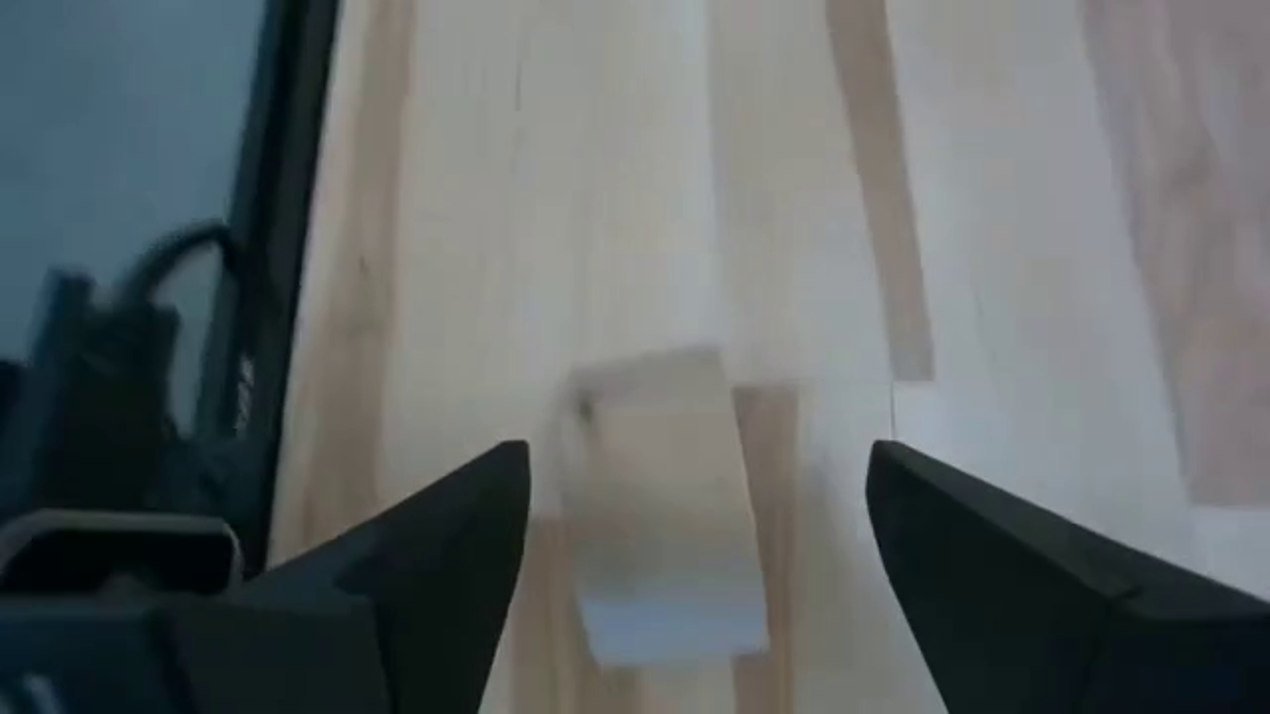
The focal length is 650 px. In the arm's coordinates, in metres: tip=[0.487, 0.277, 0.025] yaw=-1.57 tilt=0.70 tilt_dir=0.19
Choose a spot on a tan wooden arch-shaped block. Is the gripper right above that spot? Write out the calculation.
Tan wooden arch-shaped block: at (665, 504)
Spot straight below the gripper: (704, 472)
Error right in the image ≈ -0.006 m
Error up in the image ≈ -0.006 m
Image right, in the arm's axes = (cos(yaw), sin(yaw)) = (cos(-1.57), sin(-1.57)) = (0.001, -1.000)
Image up, in the arm's axes = (-sin(yaw), cos(yaw)) = (1.000, 0.001)
Move = error right × image right + error up × image up = -0.006 × (0.001, -1.000) + (-0.006) × (1.000, 0.001) = (-0.006, 0.006) m
New position = tip + move = (0.487, 0.277) + (-0.006, 0.006) = (0.481, 0.283) m
Length of the move = √((-0.006)² + 0.006²) = 0.008 m
Lined up (within 0.02 m)? 0.008 < 0.02, so yes
